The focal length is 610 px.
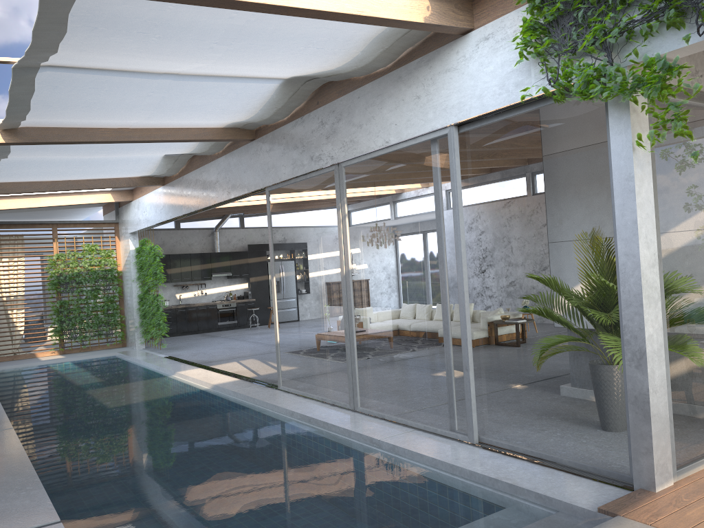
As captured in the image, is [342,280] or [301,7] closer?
[301,7]

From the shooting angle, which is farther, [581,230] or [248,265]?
[248,265]

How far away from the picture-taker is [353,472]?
487 centimetres

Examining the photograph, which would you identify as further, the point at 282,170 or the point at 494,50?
the point at 282,170

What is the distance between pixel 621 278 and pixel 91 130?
20.1ft

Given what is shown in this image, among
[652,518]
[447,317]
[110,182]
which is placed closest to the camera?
[652,518]

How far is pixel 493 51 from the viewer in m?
4.77

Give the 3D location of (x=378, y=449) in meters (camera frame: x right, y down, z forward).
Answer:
(0.24, 1.66, 5.43)

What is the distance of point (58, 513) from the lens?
4408mm

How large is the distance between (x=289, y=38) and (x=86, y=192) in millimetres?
9991

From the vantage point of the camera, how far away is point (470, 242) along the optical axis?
5.23 metres

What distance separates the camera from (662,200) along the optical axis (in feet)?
13.6

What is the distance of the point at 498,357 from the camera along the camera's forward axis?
503 cm

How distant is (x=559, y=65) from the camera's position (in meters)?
4.16

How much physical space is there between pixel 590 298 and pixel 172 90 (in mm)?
4505

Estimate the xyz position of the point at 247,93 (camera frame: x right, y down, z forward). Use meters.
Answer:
(-1.16, -1.88, 6.75)

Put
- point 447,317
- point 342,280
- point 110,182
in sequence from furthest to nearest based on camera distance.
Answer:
point 110,182 > point 342,280 > point 447,317

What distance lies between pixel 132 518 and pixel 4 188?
821cm

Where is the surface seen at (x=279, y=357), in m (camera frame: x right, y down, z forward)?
(-0.97, 1.26, 8.17)

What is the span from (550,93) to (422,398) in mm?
2944

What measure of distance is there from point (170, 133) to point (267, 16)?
12.1 ft

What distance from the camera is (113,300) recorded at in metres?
14.8

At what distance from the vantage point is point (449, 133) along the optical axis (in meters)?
5.24
